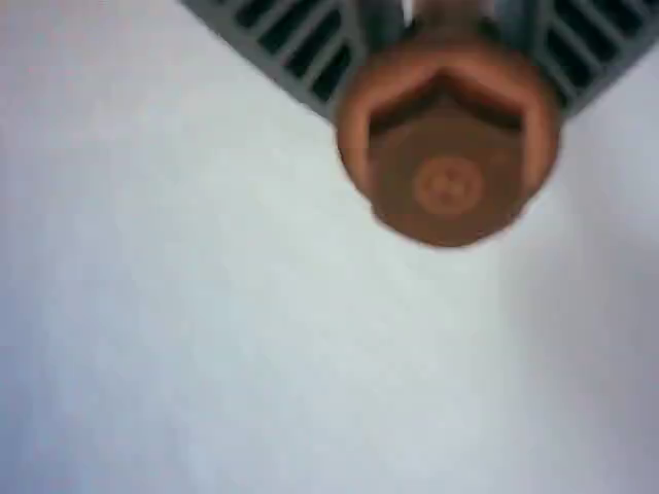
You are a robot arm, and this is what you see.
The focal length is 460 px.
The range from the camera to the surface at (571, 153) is 15.3 cm.
